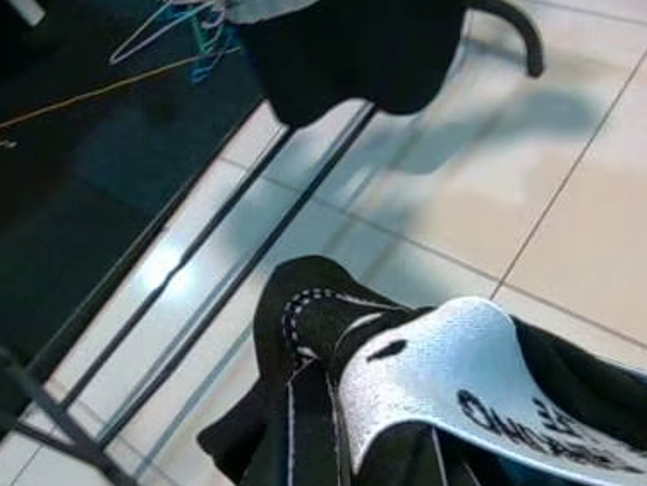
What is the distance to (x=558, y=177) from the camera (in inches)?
46.59

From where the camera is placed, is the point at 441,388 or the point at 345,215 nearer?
the point at 441,388

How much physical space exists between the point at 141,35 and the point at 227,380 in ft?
3.07

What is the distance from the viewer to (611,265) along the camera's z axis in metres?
1.08

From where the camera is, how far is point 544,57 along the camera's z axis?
131.6cm

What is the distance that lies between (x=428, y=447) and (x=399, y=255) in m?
1.12

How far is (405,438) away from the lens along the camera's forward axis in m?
0.08

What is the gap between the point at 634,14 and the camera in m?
1.31

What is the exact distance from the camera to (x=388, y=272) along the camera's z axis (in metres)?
1.19

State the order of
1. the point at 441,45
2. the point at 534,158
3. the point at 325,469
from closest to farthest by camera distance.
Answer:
1. the point at 325,469
2. the point at 441,45
3. the point at 534,158

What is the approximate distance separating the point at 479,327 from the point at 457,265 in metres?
1.06

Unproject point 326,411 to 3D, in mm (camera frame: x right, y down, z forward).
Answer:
(0, 21, 84)

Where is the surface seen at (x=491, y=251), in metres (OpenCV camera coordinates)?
(0.273, 0.015, 1.150)

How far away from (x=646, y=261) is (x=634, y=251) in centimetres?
2.4

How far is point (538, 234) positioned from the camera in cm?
114.1

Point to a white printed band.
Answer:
(501, 409)

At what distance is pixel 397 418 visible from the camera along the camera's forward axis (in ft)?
0.26
